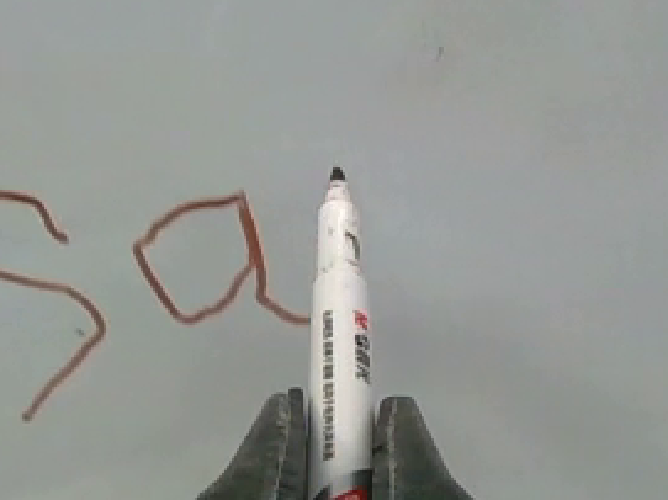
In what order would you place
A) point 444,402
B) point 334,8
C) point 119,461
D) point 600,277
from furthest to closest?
point 119,461 → point 444,402 → point 600,277 → point 334,8

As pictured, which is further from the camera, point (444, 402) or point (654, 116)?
point (444, 402)

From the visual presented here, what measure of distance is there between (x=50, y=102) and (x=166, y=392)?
88mm

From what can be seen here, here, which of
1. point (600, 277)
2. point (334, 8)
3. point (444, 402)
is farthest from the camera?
point (444, 402)

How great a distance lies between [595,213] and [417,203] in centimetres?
4.2

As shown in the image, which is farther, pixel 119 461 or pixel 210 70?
pixel 119 461

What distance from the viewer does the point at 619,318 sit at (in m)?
0.236

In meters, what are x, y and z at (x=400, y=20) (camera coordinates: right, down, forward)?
(0.014, -0.048, 0.206)

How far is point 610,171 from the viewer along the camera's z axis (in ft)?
0.712

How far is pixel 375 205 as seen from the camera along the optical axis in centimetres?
22.8

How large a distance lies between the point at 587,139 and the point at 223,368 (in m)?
0.114

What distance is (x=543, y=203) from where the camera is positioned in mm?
224

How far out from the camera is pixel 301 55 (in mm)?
210

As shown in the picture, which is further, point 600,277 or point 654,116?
point 600,277

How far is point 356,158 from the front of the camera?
22.2 cm

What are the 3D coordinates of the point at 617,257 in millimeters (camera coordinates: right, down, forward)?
(68, 2, 228)

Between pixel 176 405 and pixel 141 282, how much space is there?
0.140 ft

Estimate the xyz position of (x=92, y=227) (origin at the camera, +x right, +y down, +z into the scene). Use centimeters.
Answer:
(-5.9, -0.5, 24.3)

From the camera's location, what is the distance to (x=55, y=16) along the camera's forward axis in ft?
0.699

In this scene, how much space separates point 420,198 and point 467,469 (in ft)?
0.283

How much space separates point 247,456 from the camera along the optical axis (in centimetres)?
11.7

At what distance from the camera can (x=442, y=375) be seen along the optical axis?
0.824ft

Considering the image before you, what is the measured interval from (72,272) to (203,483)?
78 mm
